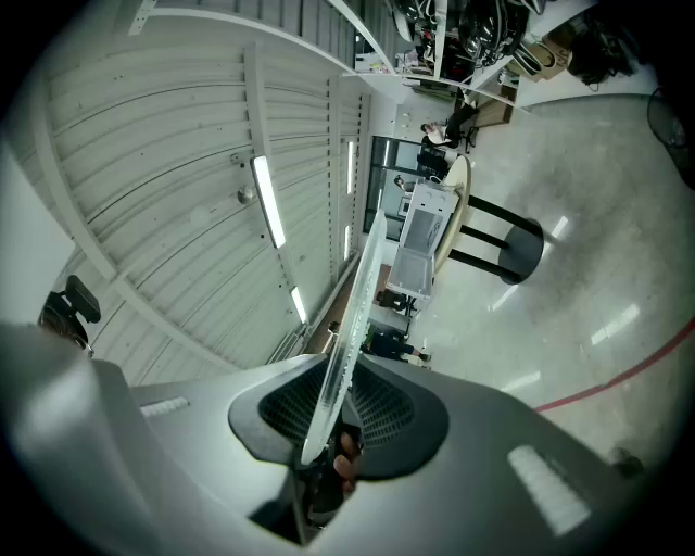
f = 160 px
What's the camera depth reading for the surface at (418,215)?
Roughly 1.01 meters.

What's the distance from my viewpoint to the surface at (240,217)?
Roughly 2.05 meters.

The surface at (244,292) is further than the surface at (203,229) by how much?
Roughly 1.01 meters.

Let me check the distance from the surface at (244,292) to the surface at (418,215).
Roughly 2.84 meters.

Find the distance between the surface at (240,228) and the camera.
Roughly 2.12 meters.

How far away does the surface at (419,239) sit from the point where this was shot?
Roughly 1.12 meters.

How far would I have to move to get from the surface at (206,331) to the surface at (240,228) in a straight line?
Roughly 1.66 meters.

